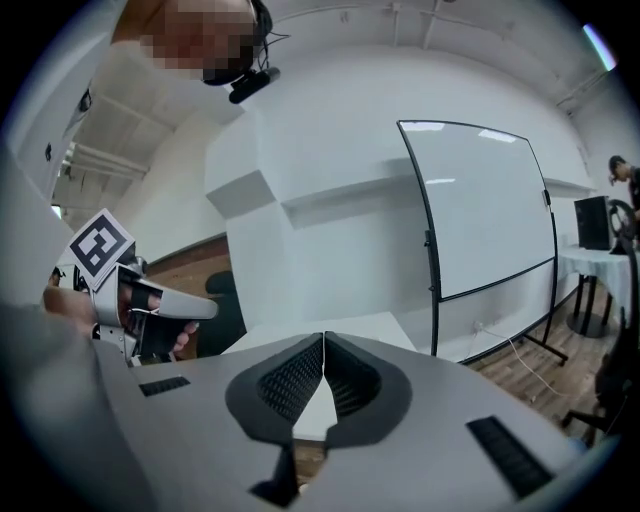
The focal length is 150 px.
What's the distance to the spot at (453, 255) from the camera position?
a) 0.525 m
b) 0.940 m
a
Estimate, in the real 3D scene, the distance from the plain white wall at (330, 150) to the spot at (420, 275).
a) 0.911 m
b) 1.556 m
a
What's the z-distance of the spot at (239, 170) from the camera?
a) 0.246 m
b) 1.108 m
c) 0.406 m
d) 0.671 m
d
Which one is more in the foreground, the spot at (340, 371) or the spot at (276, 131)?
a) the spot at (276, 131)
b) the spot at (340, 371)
b
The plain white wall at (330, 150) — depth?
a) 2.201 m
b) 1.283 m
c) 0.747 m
c
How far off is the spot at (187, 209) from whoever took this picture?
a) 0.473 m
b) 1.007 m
b
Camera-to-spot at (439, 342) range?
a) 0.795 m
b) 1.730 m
a
